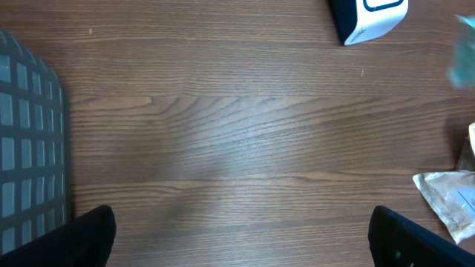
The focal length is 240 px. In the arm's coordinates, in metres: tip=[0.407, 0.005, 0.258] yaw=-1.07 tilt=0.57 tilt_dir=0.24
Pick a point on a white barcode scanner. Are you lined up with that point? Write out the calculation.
White barcode scanner: at (367, 18)
Going straight down, the gripper lands at: (209, 174)
Gap right in the image ≈ 0.220 m
Gap up in the image ≈ 0.227 m
Image right, in the arm's axes = (cos(yaw), sin(yaw)) = (cos(-1.07), sin(-1.07)) = (0.480, -0.877)
Image up, in the arm's axes = (-sin(yaw), cos(yaw)) = (0.877, 0.480)
Move = gap right × image right + gap up × image up = 0.220 × (0.480, -0.877) + 0.227 × (0.877, 0.480) = (0.305, -0.084) m
Goal = tip + move = (0.407, 0.005) + (0.305, -0.084) = (0.712, -0.079) m
Length of the move = √(0.305² + (-0.084)²) = 0.316 m
Lined up (within 0.02 m)? 0.316 ≥ 0.02, so no
